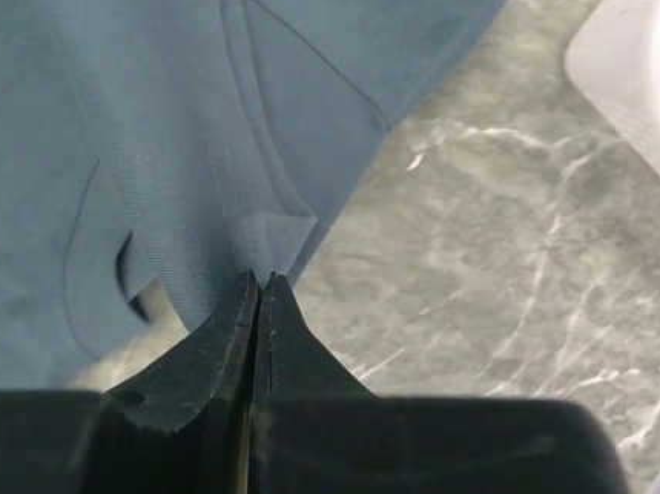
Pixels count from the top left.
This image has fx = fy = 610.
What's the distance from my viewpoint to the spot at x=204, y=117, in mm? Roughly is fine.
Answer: 263
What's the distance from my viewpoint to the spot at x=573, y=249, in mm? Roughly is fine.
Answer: 343
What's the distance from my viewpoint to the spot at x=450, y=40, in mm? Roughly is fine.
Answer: 284
